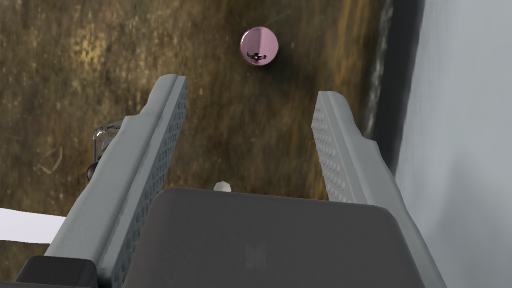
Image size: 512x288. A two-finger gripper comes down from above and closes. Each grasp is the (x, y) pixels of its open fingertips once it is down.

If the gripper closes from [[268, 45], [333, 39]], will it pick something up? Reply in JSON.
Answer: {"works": false, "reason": "finger_hits_object"}

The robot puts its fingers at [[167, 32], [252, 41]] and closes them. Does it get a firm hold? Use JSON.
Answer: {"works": false, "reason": "finger_hits_object"}

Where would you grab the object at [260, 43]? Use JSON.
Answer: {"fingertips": [[231, 25], [282, 71]]}

